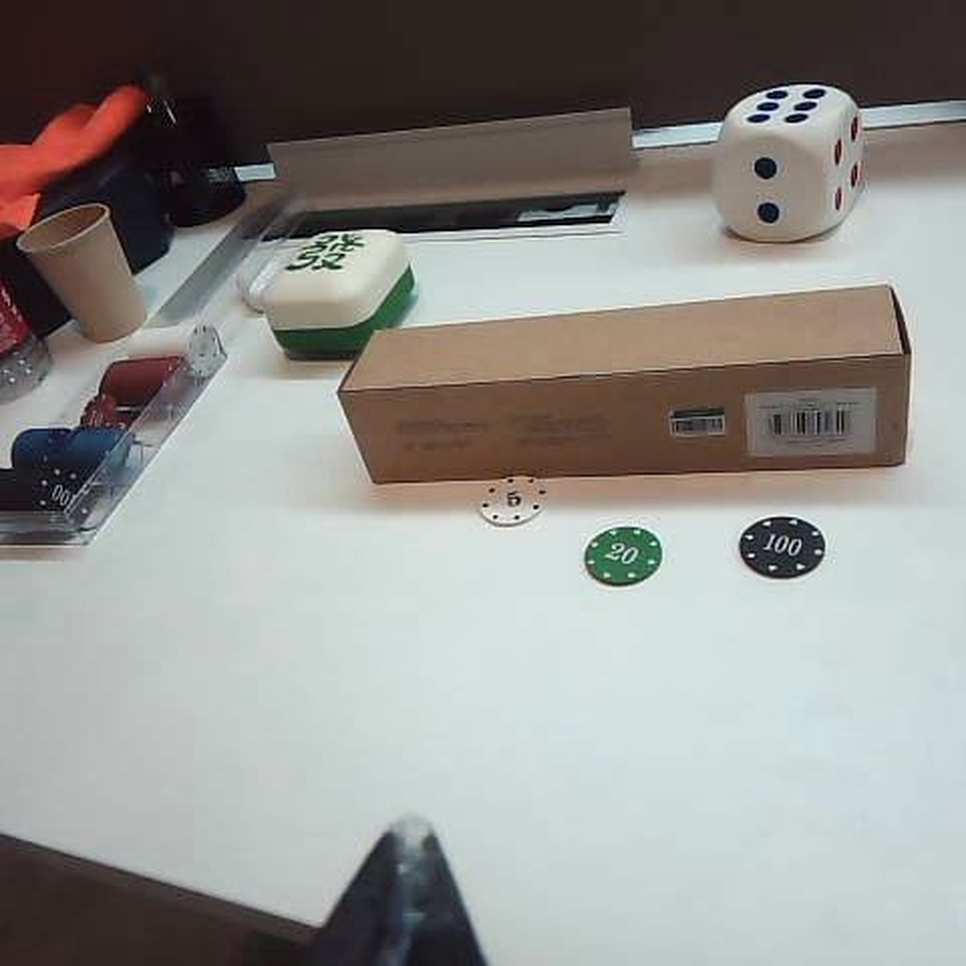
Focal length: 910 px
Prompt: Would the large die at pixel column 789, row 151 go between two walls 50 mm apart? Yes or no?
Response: no

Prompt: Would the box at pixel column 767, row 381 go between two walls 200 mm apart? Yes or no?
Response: yes

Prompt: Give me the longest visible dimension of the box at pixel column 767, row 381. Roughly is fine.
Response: around 290 mm

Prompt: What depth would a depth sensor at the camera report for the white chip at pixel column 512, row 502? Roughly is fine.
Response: around 506 mm

